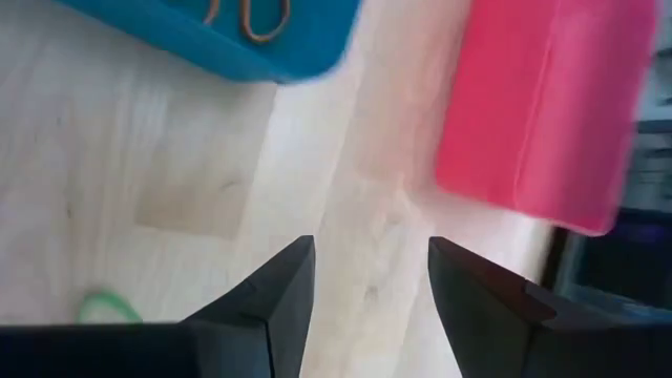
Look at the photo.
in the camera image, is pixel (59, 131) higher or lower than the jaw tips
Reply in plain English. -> Pixel (59, 131) is higher in the camera image.
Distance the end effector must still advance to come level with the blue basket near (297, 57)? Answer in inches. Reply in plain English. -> Moving straight along its axis, the tool tip reaches the level of the blue basket after 2.5 inches.
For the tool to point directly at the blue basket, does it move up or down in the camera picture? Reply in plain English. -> In this camera frame, the fingers aim at the blue basket once they move up.
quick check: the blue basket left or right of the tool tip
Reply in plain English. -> The lateral correction needed for the blue basket is to the left.
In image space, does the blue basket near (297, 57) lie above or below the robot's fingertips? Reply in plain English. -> In the picture, the blue basket near (297, 57) is above the robot's fingertips.
